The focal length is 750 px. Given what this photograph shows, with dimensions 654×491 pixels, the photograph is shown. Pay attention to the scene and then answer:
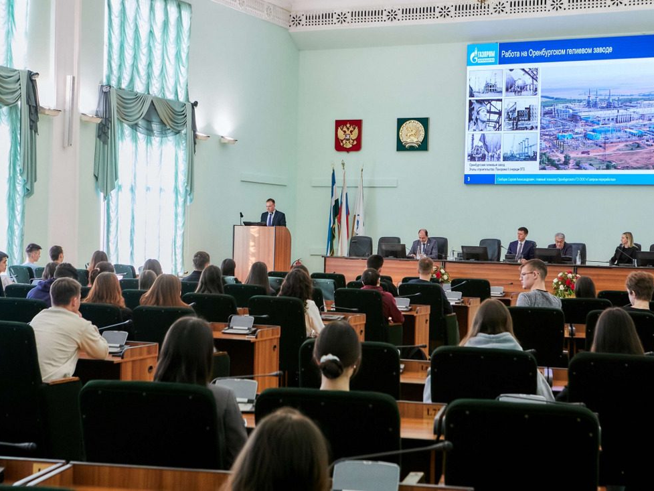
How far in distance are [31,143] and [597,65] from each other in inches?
389

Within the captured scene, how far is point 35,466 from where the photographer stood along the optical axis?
84.8 inches

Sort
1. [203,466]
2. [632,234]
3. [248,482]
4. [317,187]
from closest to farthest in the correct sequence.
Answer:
1. [248,482]
2. [203,466]
3. [632,234]
4. [317,187]

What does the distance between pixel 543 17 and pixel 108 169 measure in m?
8.15

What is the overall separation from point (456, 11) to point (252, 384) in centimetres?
1252

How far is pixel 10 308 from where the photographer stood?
498cm

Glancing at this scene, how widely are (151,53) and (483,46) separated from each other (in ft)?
20.9

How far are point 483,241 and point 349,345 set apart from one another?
36.2 feet

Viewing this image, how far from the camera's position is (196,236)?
13.5 meters

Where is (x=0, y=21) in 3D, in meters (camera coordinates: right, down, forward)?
(-4.38, -3.00, 9.93)

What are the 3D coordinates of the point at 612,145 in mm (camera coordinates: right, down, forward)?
(5178, -1824, 13668)

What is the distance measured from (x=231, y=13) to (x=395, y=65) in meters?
3.54

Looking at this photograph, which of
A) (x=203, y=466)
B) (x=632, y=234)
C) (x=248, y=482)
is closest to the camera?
(x=248, y=482)

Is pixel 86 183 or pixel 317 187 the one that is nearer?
pixel 86 183

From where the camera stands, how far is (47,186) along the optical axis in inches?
415

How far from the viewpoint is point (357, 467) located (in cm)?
193

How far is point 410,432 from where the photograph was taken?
2862 millimetres

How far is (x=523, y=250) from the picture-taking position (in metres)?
12.7

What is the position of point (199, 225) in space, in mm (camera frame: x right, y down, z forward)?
(-2309, -364, 13522)

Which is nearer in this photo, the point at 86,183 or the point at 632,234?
the point at 86,183

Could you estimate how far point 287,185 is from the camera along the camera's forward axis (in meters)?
15.8

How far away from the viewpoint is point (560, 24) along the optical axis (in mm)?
13745
